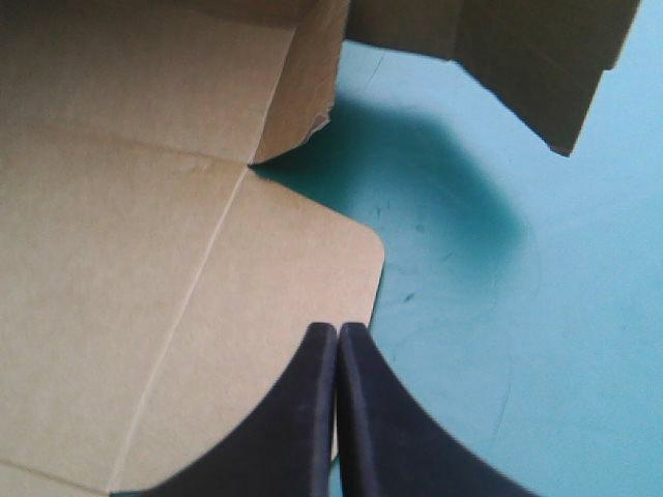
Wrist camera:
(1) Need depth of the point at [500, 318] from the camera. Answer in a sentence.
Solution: The camera depth at the point at [500, 318] is 24.1 cm.
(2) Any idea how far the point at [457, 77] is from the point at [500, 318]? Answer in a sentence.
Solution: From the point at [457, 77] to the point at [500, 318] it is 15.7 cm.
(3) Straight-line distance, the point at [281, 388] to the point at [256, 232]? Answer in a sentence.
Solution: A straight line from the point at [281, 388] to the point at [256, 232] would be 17.8 cm long.
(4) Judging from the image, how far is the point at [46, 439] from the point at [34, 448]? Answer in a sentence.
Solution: The actual distance between the point at [46, 439] and the point at [34, 448] is close to 0.5 cm.
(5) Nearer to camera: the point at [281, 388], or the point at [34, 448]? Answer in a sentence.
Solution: In this photo, of the point at [281, 388] and the point at [34, 448], the one closer to the camera is the point at [281, 388].
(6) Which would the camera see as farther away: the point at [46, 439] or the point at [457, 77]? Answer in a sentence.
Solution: Of the point at [46, 439] and the point at [457, 77], the one with the larger depth is the point at [457, 77].
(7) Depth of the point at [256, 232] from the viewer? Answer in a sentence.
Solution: The distance from the camera to the point at [256, 232] comes out to 26.1 cm.
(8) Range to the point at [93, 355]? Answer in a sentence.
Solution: The distance from the camera to the point at [93, 355] comes out to 23.3 cm.
